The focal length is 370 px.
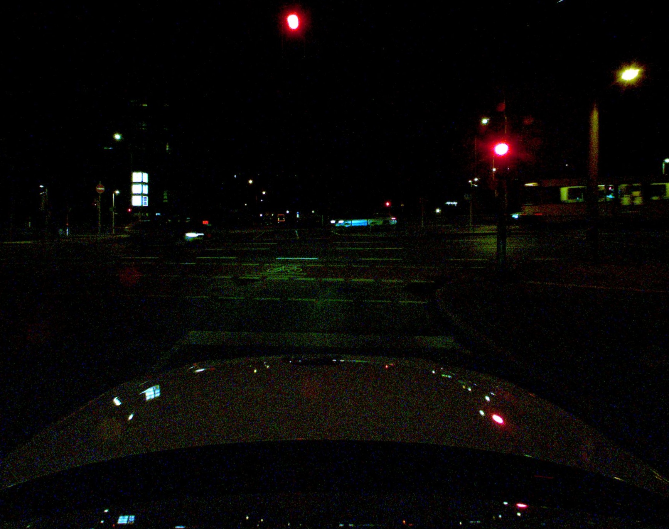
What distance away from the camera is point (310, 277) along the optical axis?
9.40 m

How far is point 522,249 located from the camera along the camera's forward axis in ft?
53.3

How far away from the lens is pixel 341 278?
9303mm

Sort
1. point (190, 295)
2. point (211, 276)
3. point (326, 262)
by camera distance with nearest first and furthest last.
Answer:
point (190, 295) < point (211, 276) < point (326, 262)

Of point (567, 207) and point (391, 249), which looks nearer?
point (391, 249)

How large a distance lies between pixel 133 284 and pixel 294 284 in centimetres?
357

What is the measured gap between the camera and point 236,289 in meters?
7.83

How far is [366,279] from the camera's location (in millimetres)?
9348

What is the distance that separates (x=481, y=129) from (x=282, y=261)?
46902 millimetres

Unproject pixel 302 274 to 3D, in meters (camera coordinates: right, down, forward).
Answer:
(-0.89, 0.26, 9.92)

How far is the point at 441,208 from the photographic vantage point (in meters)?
61.0

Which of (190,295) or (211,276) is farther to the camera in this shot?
(211,276)

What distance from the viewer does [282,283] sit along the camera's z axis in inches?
339

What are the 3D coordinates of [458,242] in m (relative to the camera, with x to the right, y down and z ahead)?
(6.09, -1.10, 19.22)

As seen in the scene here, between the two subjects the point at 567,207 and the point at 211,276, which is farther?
the point at 567,207

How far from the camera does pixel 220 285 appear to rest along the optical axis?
8.17 m

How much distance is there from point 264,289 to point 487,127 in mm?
49673

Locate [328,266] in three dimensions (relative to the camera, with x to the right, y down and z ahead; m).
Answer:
(-0.23, 0.04, 11.66)

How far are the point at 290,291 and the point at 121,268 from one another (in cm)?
598

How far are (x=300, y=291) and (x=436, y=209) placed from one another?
185 ft

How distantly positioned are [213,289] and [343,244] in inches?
474

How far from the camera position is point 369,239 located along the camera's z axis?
22.1 m

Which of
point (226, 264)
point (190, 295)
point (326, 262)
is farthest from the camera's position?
point (326, 262)
